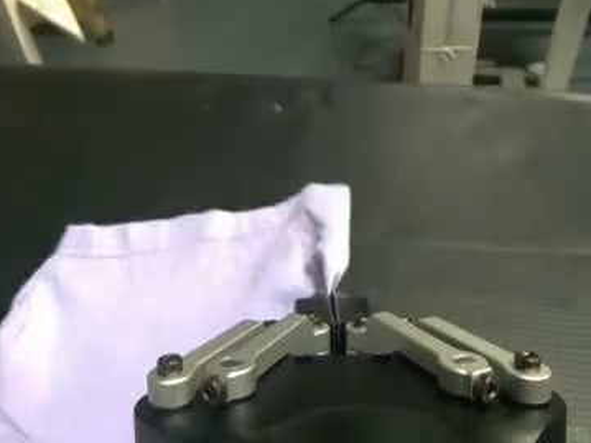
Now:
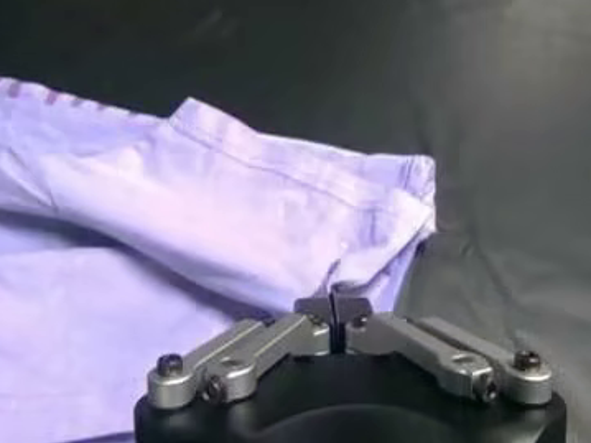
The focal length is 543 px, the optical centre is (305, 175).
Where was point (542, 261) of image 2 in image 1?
out of view
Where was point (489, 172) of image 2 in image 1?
out of view
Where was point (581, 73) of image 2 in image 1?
out of view
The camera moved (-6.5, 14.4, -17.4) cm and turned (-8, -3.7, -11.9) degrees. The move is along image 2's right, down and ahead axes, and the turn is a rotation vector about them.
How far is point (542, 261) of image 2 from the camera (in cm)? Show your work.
In image 1: out of view, so can't triangulate
Depth by eye ≈ 28.8 cm
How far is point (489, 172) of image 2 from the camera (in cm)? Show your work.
In image 1: out of view, so can't triangulate
Depth by eye ≈ 32.9 cm
